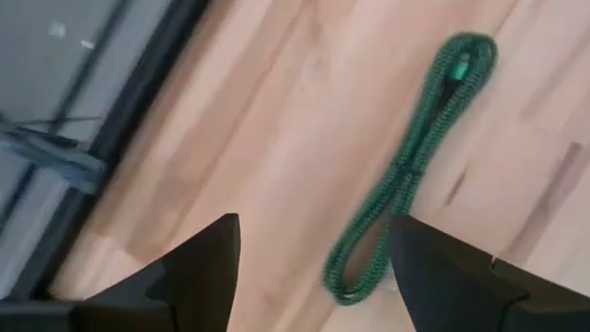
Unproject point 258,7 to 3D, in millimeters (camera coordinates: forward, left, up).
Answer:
(247, 25, 108)

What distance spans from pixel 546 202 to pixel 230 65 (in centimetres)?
20.2

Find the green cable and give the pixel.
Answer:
[405, 177]

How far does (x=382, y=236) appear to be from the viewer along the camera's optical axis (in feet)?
0.66

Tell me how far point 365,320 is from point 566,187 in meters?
0.13

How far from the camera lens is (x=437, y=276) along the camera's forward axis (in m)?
0.08

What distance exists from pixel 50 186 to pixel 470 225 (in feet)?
0.86

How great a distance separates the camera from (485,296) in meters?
0.06

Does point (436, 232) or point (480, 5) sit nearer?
point (436, 232)

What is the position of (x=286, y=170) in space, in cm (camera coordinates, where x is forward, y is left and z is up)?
(22.7, 0.5, -0.3)

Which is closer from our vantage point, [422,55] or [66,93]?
[422,55]

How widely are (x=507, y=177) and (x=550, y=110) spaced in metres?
0.04

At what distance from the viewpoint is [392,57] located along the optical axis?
0.22 m

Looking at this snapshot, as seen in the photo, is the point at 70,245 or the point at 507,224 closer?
the point at 507,224

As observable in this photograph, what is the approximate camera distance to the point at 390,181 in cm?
20.1

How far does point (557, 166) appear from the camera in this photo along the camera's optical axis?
190 millimetres

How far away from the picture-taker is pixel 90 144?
247 mm

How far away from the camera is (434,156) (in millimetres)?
207
